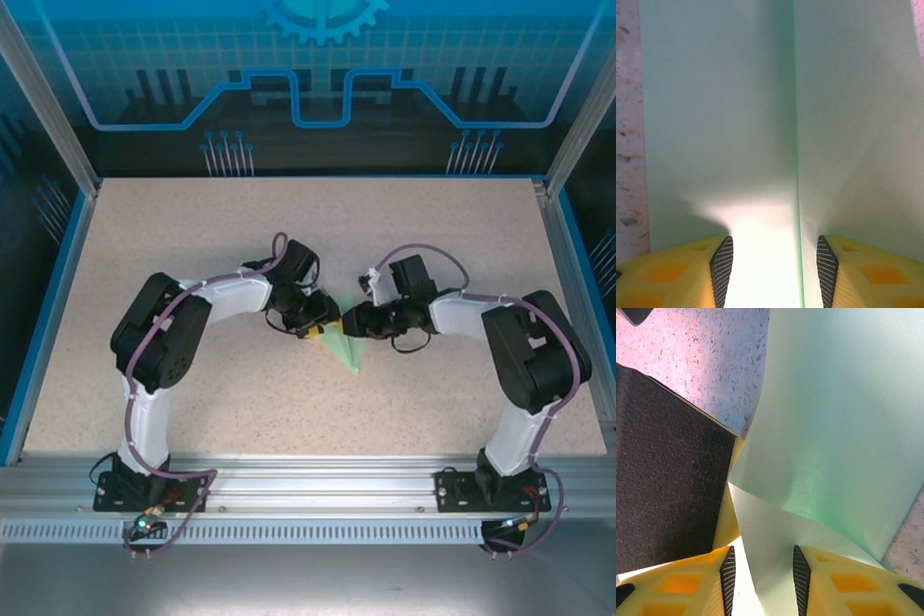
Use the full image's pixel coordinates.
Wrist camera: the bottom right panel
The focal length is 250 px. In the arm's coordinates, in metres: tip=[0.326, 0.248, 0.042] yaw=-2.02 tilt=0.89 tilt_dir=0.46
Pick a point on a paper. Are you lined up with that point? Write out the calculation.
Paper: at (855, 417)
Where the gripper would land, going straight down: (785, 550)
Gap right in the picture ≈ 0.021 m
Gap up in the picture ≈ 0.053 m
Picture right, in the arm's axes = (cos(yaw), sin(yaw)) = (cos(-2.02), sin(-2.02)) = (-0.434, -0.901)
Picture up, in the arm's axes = (-sin(yaw), cos(yaw)) = (0.901, -0.434)
Move = gap right * picture right + gap up * picture up = 0.021 * (-0.434, -0.901) + 0.053 * (0.901, -0.434) = (0.039, -0.042) m
New position = tip + move = (0.326, 0.248) + (0.039, -0.042) = (0.365, 0.206) m
Distance to move = sqrt(0.039^2 + (-0.042)^2) = 0.057 m
Lined up (within 0.02 m)? 0.057 >= 0.02, so no
